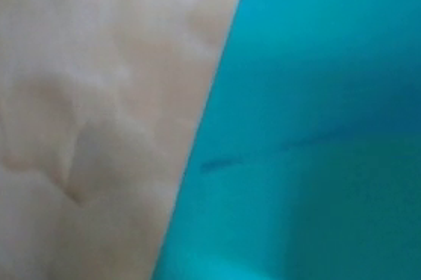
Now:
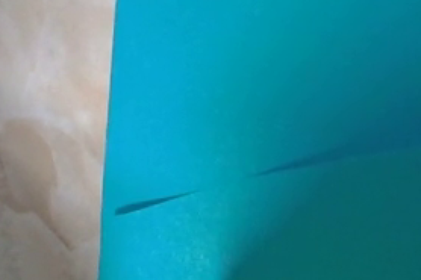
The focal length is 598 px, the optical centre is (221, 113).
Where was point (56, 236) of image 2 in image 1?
[64, 189]
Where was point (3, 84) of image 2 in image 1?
[23, 41]
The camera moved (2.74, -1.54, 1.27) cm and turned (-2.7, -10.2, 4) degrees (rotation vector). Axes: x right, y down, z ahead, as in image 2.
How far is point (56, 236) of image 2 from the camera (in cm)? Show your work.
Match in image 1: (64, 189)
Lens distortion: small
Corrected for the turn = (64, 189) rotated by (2.7, 10.2, -4) degrees = (179, 165)
Disparity in x = 179 - 56 = 123 px
Pixels from centre = 179 - 221 = -42 px
Depth = (focal length · move right - pixels from centre · move ahead) / disparity = (598 · 2.74 - (-42) · 1.27) / 123 = (1638.52 - (-53.34)) / 123 = 1691.86 / 123 = 13.8 cm
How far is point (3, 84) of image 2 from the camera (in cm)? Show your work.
Match in image 1: (23, 41)
Lens distortion: small
Corrected for the turn = (23, 41) rotated by (2.7, 10.2, -4) degrees = (130, 26)
Disparity in x = 130 - 3 = 127 px
Pixels from centre = 130 - 221 = -91 px
Depth = (focal length · move right - pixels from centre · move ahead) / disparity = (598 · 2.74 - (-91) · 1.27) / 127 = (1638.52 - (-115.57)) / 127 = 1754.09 / 127 = 13.8 cm
